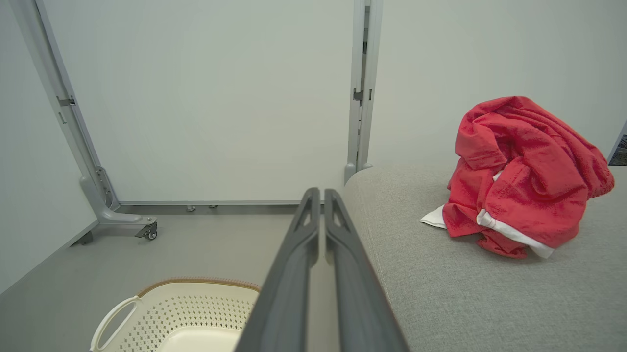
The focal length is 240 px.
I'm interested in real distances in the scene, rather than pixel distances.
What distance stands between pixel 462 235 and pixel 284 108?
0.658 metres

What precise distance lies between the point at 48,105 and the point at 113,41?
273 mm

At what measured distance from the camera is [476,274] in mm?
276

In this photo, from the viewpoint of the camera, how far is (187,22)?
0.710 meters

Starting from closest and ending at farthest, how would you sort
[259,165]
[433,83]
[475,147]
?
[475,147]
[433,83]
[259,165]

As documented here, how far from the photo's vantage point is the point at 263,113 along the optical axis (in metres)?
0.826

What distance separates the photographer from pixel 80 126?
32.79 inches

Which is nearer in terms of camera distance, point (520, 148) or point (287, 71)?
point (520, 148)

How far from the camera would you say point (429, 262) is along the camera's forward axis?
303mm

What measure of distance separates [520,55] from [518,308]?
849 mm

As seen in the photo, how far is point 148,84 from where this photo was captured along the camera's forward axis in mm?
786

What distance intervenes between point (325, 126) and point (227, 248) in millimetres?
547

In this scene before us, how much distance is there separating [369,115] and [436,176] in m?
0.390

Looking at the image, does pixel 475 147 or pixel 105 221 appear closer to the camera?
pixel 475 147

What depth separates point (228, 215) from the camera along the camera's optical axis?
3.339 feet

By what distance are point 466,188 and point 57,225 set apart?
1.081 metres

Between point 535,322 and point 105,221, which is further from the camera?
point 105,221

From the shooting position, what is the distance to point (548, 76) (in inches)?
29.77

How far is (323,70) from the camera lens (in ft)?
2.516

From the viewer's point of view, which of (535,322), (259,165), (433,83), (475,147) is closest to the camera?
(535,322)

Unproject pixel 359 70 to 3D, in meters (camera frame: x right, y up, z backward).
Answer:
(0.149, 0.335, -0.765)

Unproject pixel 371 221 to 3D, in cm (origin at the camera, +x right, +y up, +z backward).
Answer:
(10.2, -8.0, -41.4)

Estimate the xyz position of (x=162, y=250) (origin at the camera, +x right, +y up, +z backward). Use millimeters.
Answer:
(-524, -264, -833)
